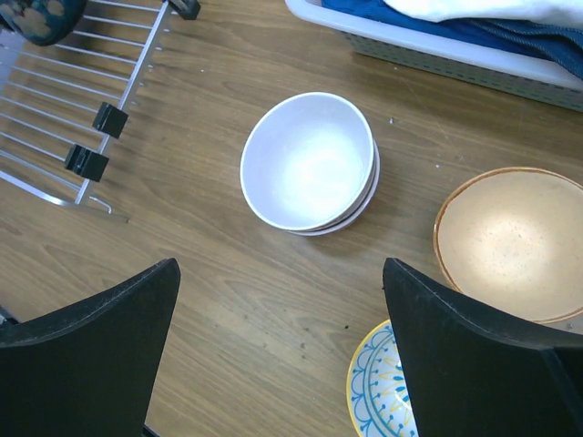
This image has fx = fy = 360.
In this image, the depth of the point at (292,338) is roughly 35.7 centimeters.
The range from the camera to the point at (485,45) is 24.2 centimeters.
Of the point at (162,292) and the point at (506,250), the one farther from the camera is the point at (506,250).
Checking the point at (149,275) against the point at (363,357), the farther from the camera turns out to be the point at (363,357).
The point at (149,275) lies at a distance from the point at (292,338) of about 25.9 centimeters.
